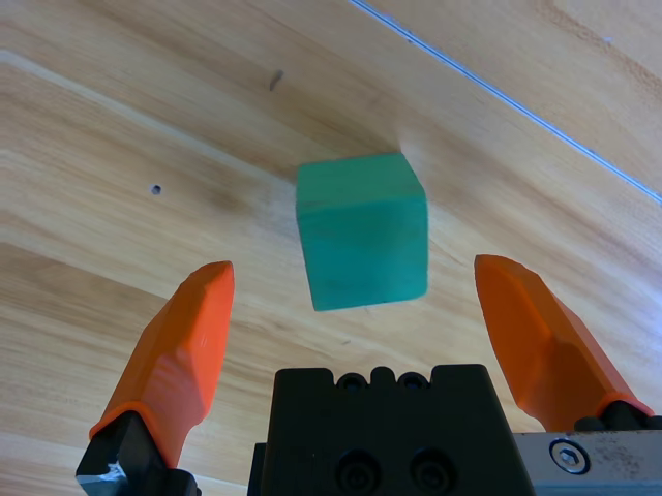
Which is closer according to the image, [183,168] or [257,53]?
[257,53]

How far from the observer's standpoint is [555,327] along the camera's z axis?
0.319ft

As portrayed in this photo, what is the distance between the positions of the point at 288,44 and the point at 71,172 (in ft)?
0.31

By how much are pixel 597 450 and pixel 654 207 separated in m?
0.15

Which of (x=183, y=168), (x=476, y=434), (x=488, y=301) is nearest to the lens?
(x=476, y=434)

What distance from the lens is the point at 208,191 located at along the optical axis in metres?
0.16

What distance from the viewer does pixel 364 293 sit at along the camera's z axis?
140 millimetres

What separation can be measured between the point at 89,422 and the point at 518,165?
26.3 centimetres

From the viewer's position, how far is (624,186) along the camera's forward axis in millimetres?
167

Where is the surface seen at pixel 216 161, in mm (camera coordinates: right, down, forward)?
(-43, -34, 154)

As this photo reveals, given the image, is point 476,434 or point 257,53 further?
point 257,53

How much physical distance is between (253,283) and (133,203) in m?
0.06

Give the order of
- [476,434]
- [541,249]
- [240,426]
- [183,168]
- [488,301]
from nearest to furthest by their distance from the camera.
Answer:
[476,434] < [488,301] < [183,168] < [541,249] < [240,426]

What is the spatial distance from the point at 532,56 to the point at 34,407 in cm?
29.4

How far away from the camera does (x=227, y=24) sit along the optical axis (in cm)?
12.9

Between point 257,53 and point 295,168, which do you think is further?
point 295,168

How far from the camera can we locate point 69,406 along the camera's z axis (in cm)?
22.6

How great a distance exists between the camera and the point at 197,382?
0.10 meters

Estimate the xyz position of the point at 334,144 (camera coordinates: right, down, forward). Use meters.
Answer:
(0.002, -0.040, 0.152)

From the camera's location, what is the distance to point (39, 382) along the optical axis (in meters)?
0.21

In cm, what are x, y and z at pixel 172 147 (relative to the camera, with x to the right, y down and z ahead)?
(-5.8, -3.8, 15.0)

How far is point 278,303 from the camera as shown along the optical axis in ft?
0.63

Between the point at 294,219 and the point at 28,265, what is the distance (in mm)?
117
